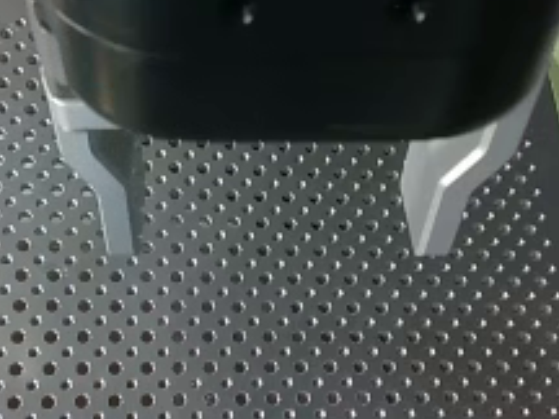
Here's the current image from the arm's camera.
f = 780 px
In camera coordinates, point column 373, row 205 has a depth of 22.3in.
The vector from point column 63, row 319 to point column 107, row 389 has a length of 2.1in.
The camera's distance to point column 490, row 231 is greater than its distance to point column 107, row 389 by 4.1in.
